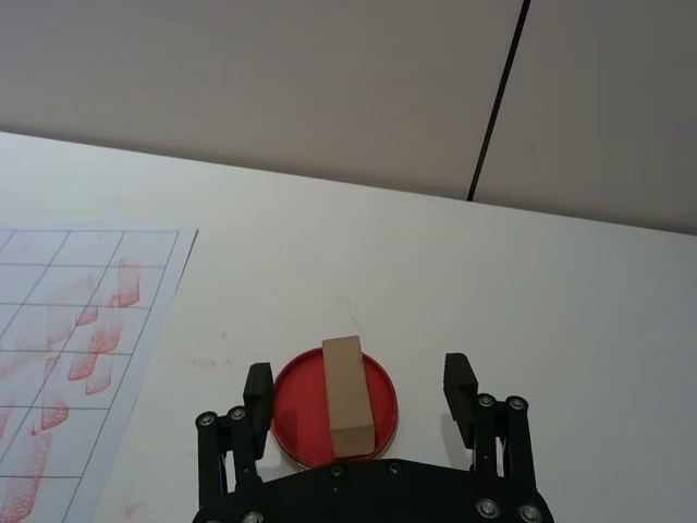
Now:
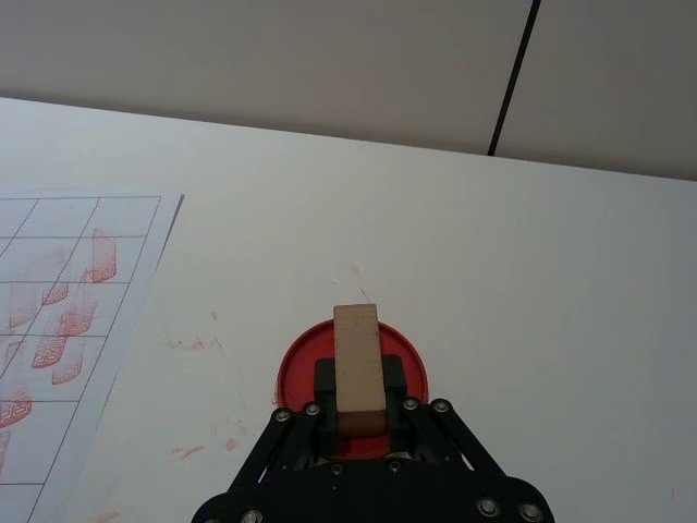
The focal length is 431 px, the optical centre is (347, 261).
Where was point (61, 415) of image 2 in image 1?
[93, 421]
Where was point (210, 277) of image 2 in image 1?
[221, 303]
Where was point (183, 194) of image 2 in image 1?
[197, 229]
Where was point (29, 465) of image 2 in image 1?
[68, 463]
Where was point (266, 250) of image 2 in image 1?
[269, 280]
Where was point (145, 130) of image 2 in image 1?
[164, 171]
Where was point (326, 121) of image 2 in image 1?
[323, 165]
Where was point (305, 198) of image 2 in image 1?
[304, 235]
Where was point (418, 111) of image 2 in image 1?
[403, 160]
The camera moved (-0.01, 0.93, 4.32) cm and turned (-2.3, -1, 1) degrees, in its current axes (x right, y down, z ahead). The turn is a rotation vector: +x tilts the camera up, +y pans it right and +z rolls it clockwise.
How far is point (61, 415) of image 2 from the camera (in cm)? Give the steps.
Same point in image 1: (93, 421)
Lens distortion: small
Without the rotation = (93, 421) rotated by (2.3, 1, -1) degrees = (109, 404)
Parallax in x = 109 - 61 = 48 px
Pixels from centre = 109 - 347 = -238 px
Depth = (focal length * move right - pixels from centre * move ahead) / parallax = (431 * (-0.01) - (-238) * 4.32) / 48 = (-4.31 - (-1028.16)) / 48 = 1023.85 / 48 = 21.3 cm
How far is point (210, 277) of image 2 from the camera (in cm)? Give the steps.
Same point in image 1: (221, 303)
Lens distortion: small
Without the rotation = (221, 303) rotated by (2.3, 1, -1) degrees = (230, 288)
Parallax in x = 230 - 210 = 20 px
Pixels from centre = 230 - 347 = -117 px
Depth = (focal length * move right - pixels from centre * move ahead) / parallax = (431 * (-0.01) - (-117) * 4.32) / 20 = (-4.31 - (-505.44)) / 20 = 501.13 / 20 = 25.1 cm
